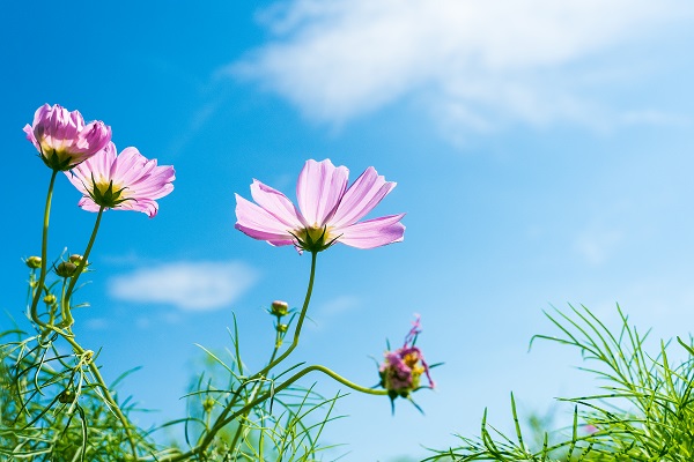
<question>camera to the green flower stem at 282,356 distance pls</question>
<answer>Roughly 51.7 cm</answer>
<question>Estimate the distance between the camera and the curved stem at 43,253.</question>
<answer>Roughly 53.8 cm</answer>
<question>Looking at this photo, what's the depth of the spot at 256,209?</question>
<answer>Roughly 55.0 cm</answer>
